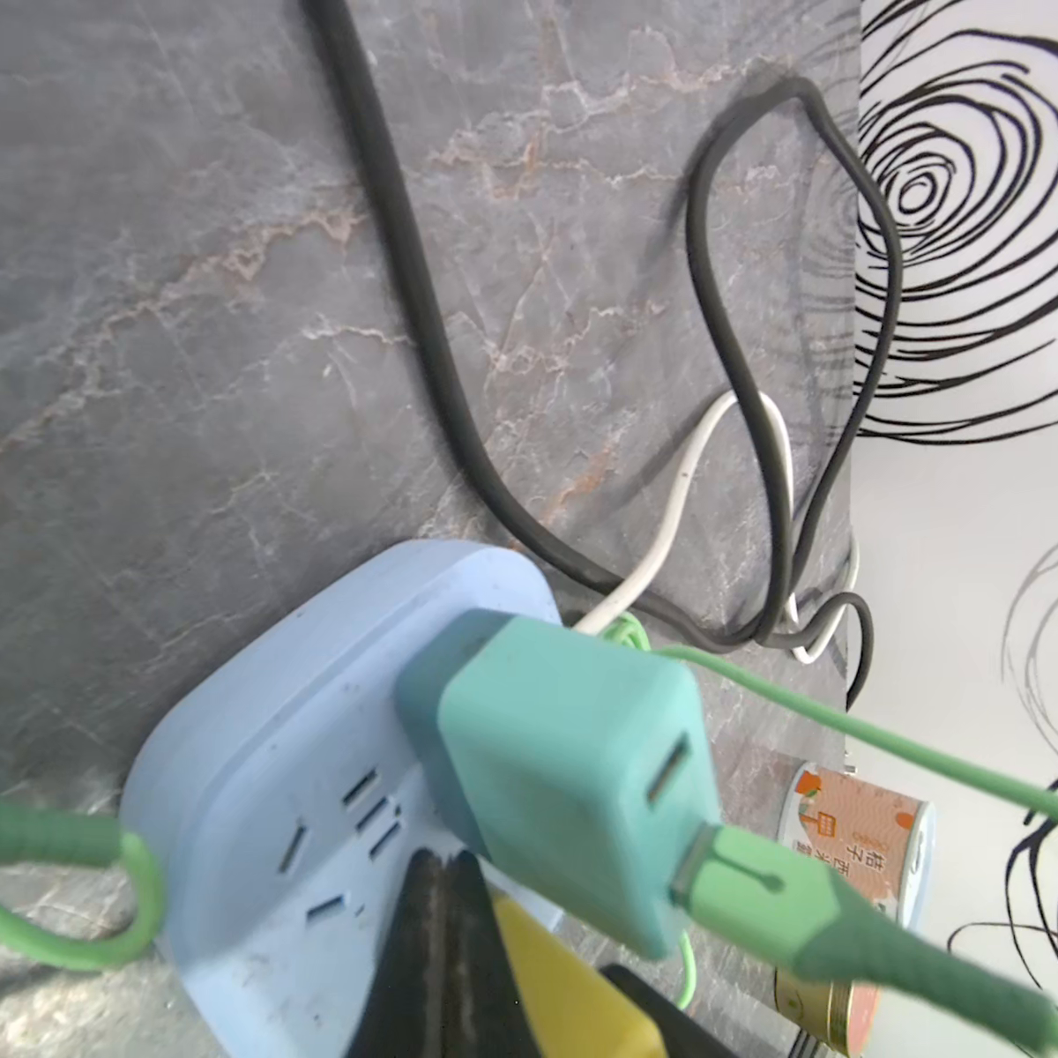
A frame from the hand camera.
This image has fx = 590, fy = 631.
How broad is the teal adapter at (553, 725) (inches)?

2.0 inches

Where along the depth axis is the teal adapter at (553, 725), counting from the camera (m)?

0.084 metres

